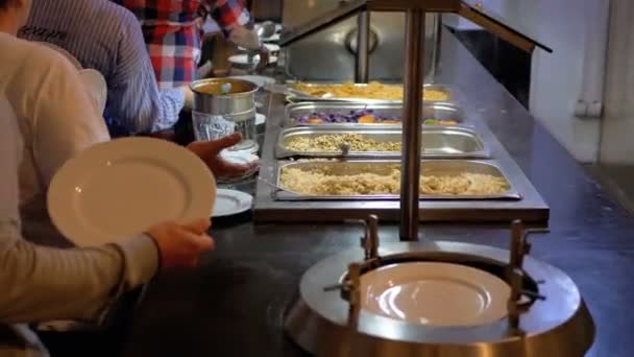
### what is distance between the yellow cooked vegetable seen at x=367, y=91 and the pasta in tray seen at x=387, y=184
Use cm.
85.9 centimetres.

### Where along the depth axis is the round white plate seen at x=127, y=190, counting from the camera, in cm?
255.7 centimetres.

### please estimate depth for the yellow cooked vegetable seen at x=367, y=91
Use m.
3.812 metres.

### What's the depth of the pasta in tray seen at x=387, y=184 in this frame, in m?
2.990 metres.

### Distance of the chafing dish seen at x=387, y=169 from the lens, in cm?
311.7 centimetres.

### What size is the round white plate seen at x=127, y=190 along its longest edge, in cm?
29.8 centimetres.

